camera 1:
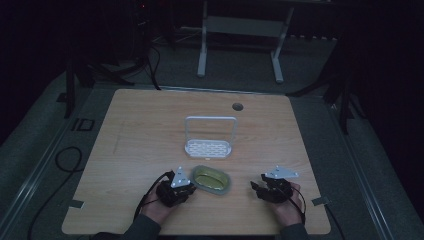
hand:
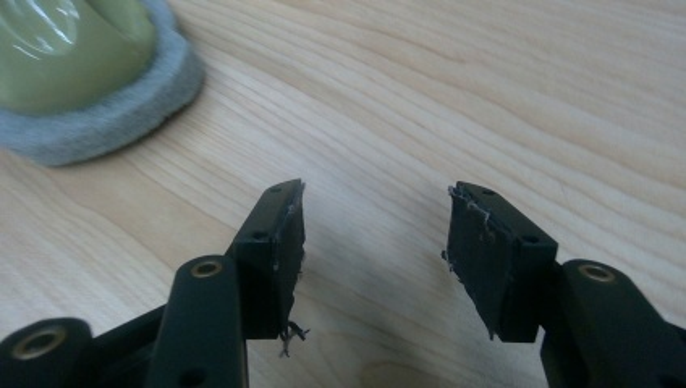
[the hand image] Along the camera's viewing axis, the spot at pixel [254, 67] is 0.159m out.
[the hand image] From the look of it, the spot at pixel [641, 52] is 0.164m from the camera.
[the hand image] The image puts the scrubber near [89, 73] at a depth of 0.114m.
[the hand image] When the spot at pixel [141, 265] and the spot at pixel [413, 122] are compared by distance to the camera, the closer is the spot at pixel [141, 265].
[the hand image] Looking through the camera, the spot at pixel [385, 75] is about 0.157m away.
